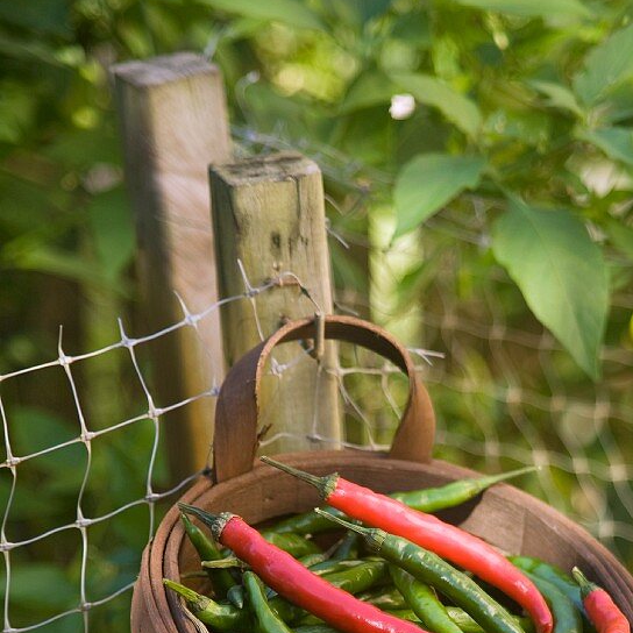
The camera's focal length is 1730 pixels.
which nearer the red chili pepper located at <353, 606> or the wooden fence post located at <177, 235>: The red chili pepper.
